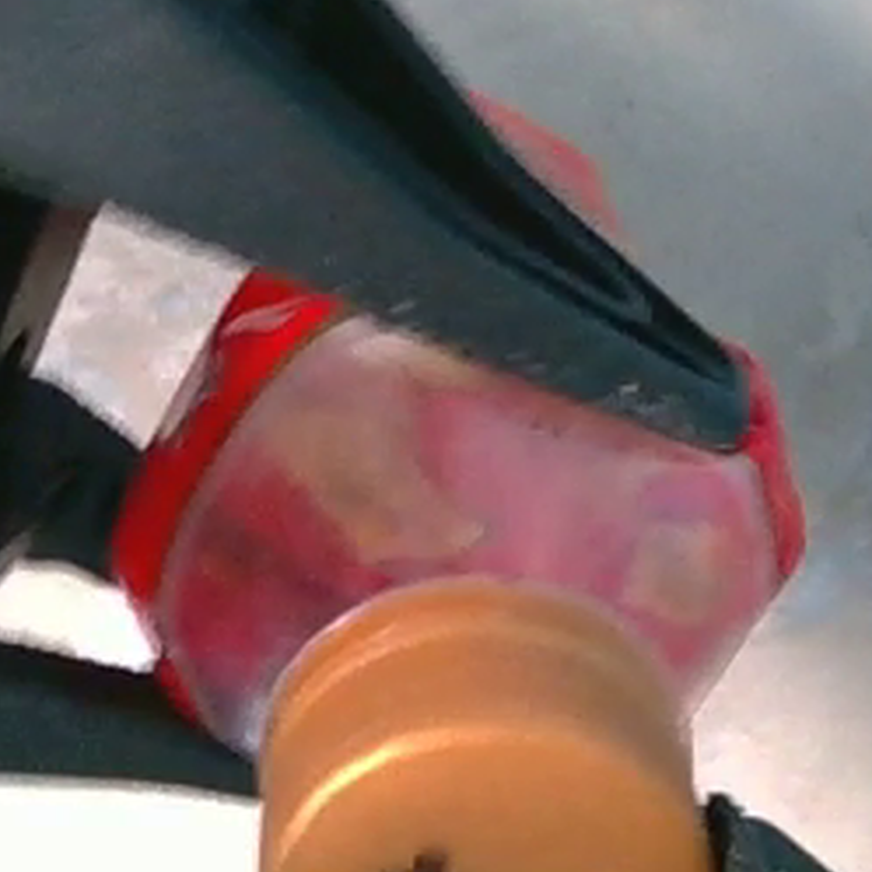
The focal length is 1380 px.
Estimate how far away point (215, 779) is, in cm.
14.1
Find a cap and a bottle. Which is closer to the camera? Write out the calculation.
Cap: pixel (485, 828), depth ≈ 8.5 cm
Bottle: pixel (351, 513), depth ≈ 12.0 cm
Depths: 8.5 < 12.0
Answer: cap
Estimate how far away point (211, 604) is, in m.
0.128
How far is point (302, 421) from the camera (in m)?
0.123
